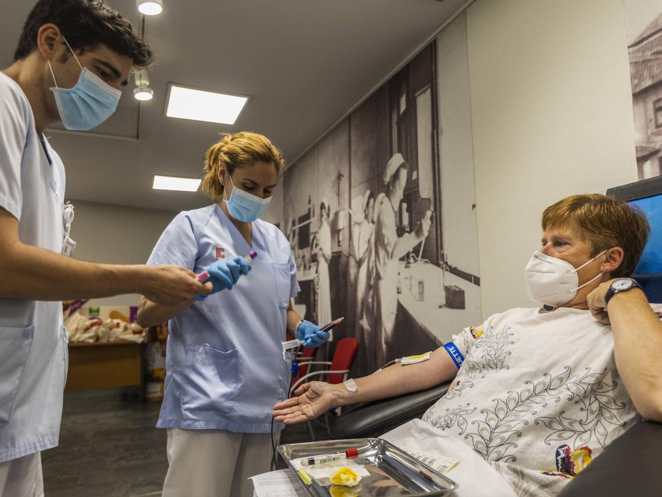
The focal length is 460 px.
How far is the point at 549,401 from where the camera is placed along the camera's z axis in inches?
44.9

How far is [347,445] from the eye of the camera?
1.06 metres

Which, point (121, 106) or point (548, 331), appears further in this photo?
point (121, 106)

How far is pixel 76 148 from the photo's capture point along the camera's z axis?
491 cm

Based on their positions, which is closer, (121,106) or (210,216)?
(210,216)

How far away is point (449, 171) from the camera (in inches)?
107

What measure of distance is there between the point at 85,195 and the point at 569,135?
22.8 ft

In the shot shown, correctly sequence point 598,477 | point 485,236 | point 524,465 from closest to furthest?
1. point 598,477
2. point 524,465
3. point 485,236

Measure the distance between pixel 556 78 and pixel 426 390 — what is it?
1504mm

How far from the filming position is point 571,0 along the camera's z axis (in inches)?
77.4

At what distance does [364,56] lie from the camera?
10.6ft

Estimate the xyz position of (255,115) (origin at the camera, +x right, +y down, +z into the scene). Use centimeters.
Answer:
(-70, -122, 420)

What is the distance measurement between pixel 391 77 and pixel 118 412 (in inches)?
182

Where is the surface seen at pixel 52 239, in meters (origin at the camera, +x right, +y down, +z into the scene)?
(-0.62, -0.02, 1.02)

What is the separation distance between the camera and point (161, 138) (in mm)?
4668

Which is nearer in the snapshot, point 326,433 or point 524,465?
point 524,465

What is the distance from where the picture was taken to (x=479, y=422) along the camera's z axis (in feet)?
3.93

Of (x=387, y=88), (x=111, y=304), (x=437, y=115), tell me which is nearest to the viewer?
(x=437, y=115)

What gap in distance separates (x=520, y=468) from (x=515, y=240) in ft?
4.43

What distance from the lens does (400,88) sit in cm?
329

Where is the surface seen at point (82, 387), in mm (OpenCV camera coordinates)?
(-2804, 1569, 5156)

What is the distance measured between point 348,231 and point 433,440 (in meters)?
3.05

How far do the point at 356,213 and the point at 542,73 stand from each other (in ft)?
6.70
